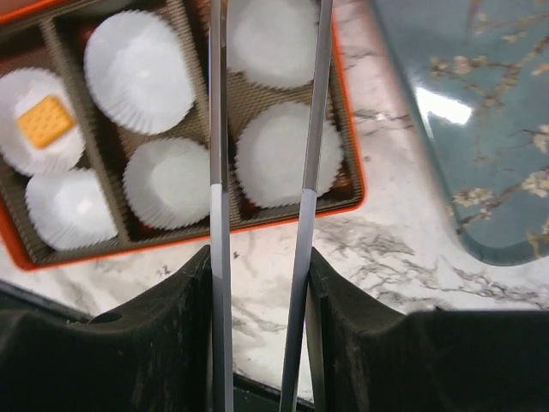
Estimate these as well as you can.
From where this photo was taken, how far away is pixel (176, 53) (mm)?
Approx. 279mm
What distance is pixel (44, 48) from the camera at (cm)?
Approx. 29.2cm
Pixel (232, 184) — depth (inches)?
Approx. 10.9in
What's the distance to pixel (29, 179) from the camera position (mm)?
Approx. 322mm
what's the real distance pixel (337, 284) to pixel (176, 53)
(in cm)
Approx. 25.8cm
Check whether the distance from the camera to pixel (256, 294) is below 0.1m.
No
